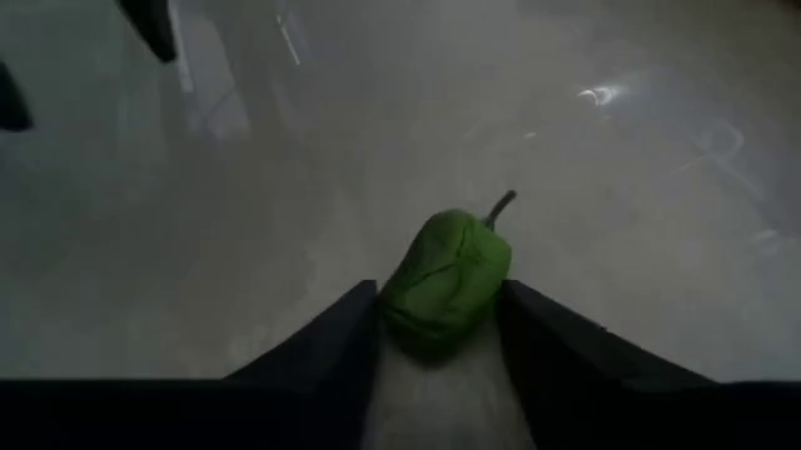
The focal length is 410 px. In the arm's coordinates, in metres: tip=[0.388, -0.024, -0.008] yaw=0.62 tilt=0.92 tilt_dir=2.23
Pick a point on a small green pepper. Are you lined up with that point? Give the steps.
Small green pepper: pixel (447, 274)
Going straight down, the gripper lands at: (443, 296)
Gap right in the image: about 0.000 m
Gap up in the image: about -0.001 m
Image right, in the arm's axes = (cos(yaw), sin(yaw)) = (cos(0.62), sin(0.62)) = (0.814, 0.581)
Image up, in the arm's axes = (-sin(yaw), cos(yaw)) = (-0.581, 0.814)
Move = gap right * image right + gap up * image up = 0.000 * (0.814, 0.581) + (-0.001) * (-0.581, 0.814) = (0.001, -0.001) m
New position = tip + move = (0.388, -0.024) + (0.001, -0.001) = (0.389, -0.025) m
Length of the move = sqrt(0.001^2 + (-0.001)^2) = 0.001 m
Lined up (within 0.02 m)? 0.001 < 0.02, so yes
